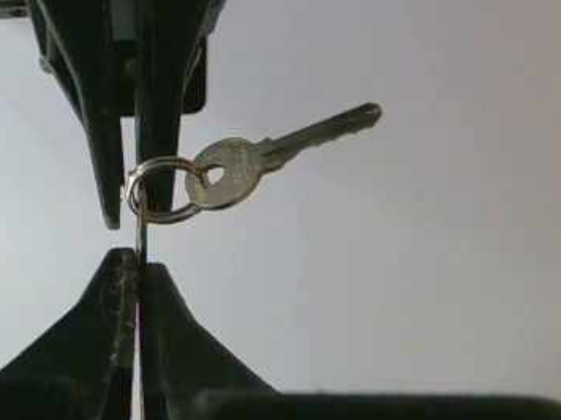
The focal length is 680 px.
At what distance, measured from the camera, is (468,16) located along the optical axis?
72.8 centimetres

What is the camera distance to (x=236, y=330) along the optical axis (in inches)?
28.43

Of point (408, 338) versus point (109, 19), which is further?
point (408, 338)

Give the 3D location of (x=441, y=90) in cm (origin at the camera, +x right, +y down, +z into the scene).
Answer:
(15.7, -12.0, 72.2)

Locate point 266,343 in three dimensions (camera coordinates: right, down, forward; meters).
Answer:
(-0.017, 0.136, 0.714)

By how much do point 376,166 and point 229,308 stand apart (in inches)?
8.27

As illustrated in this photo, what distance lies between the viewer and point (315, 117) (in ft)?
2.432

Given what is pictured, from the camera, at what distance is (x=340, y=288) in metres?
0.709

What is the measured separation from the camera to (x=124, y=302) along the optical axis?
108 millimetres

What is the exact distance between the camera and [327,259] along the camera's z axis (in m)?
0.716

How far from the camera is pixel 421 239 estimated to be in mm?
702

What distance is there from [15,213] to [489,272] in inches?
20.79

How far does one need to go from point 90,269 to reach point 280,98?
0.943ft

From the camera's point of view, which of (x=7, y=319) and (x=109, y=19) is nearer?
(x=109, y=19)

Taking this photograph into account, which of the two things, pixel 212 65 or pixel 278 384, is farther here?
pixel 212 65

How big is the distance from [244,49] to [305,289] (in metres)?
0.274

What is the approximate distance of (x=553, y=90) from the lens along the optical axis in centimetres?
70.2
